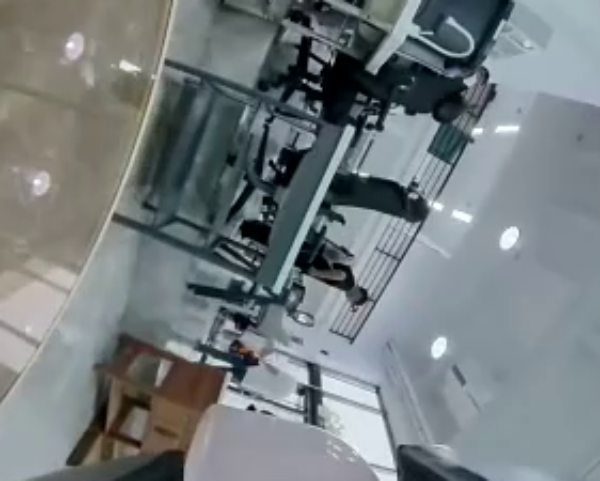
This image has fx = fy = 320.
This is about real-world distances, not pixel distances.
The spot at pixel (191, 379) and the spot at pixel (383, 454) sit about 5.7 m from each other.
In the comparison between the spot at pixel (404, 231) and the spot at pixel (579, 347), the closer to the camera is the spot at pixel (579, 347).
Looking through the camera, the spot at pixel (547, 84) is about 3.5 m away.
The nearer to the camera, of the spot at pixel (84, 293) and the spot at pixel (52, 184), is the spot at pixel (52, 184).
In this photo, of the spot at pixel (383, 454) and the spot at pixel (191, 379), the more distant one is the spot at pixel (383, 454).
